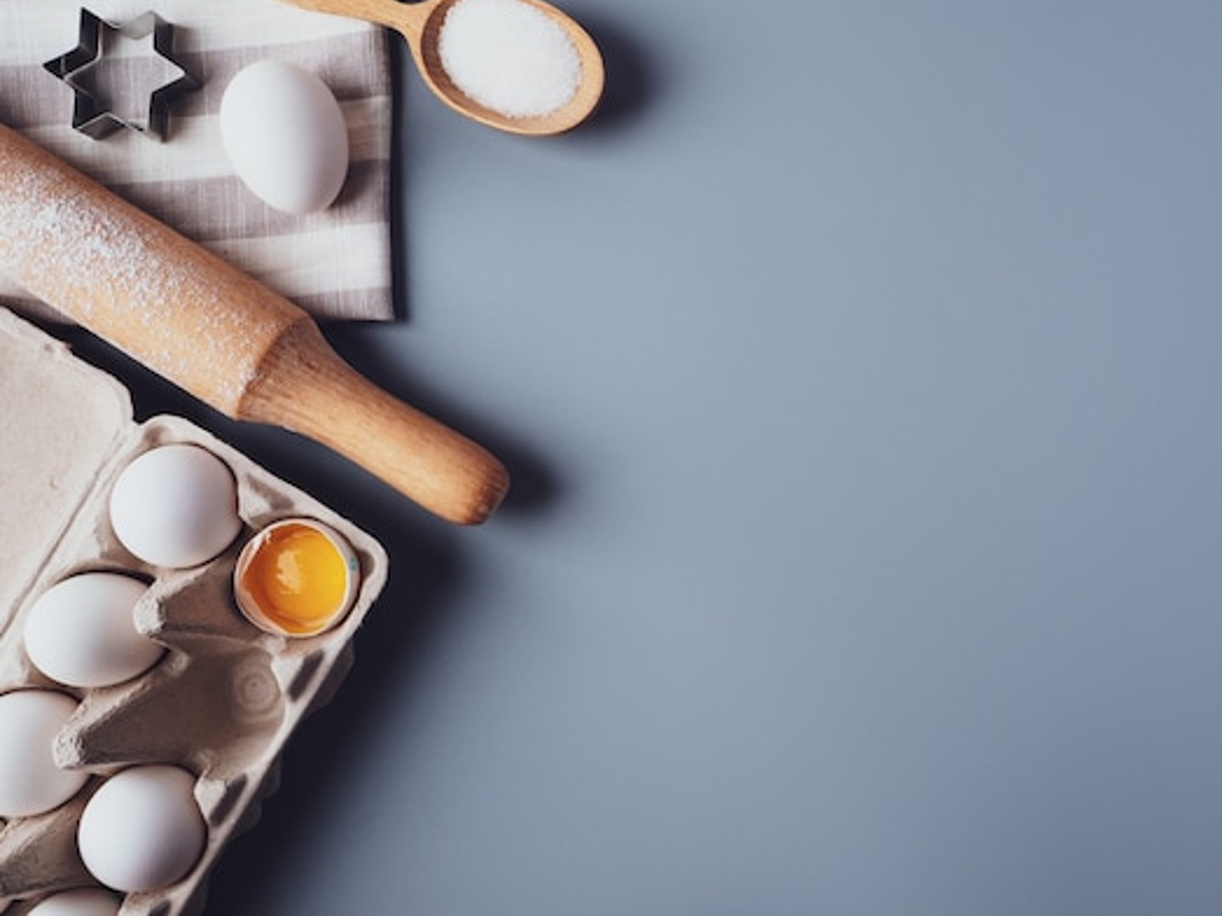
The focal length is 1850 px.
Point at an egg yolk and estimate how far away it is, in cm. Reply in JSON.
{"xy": [297, 578], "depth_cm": 64.6}
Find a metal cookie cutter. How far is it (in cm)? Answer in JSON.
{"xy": [96, 52], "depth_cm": 66.5}
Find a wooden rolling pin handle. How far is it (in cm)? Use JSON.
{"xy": [372, 428], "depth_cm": 64.0}
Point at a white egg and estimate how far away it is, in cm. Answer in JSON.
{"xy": [286, 136], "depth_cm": 63.5}
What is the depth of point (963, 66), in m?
0.689
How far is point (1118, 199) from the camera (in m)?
0.692
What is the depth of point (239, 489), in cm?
64.1
